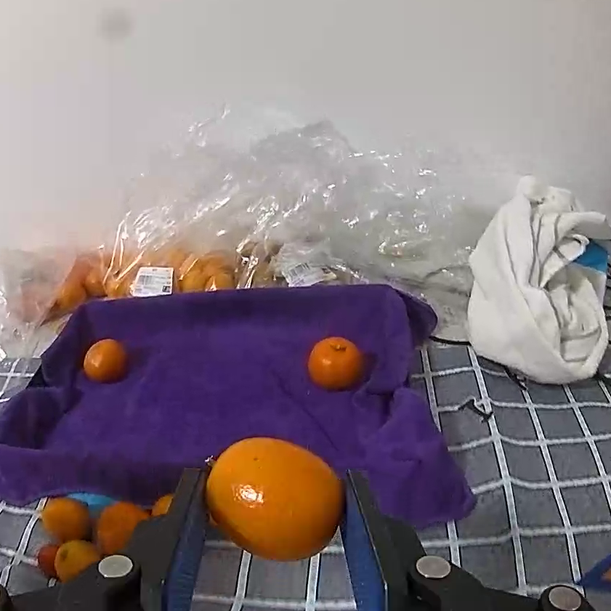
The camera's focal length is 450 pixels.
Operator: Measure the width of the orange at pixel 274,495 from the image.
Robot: 3.5 cm
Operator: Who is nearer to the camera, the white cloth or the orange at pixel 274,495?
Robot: the orange
